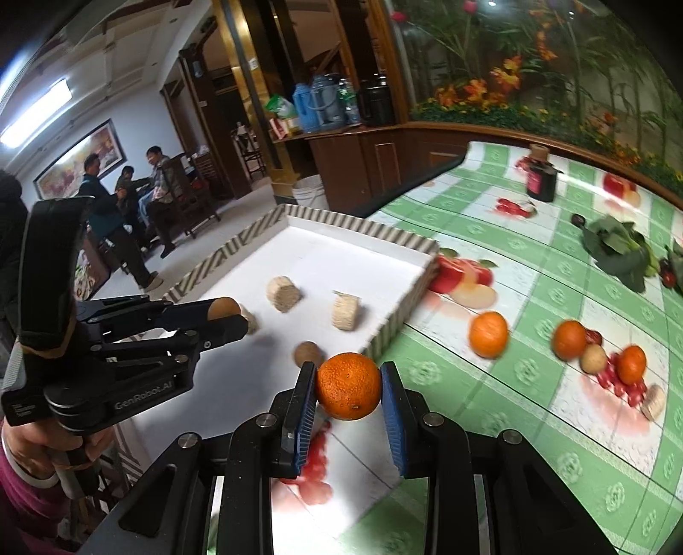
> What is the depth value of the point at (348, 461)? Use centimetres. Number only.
14.7
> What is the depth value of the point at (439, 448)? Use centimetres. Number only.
6.3
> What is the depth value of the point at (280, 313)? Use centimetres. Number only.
24.9
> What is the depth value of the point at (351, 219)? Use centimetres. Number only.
28.5
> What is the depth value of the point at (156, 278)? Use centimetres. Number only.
214.5
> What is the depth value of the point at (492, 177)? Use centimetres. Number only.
40.8
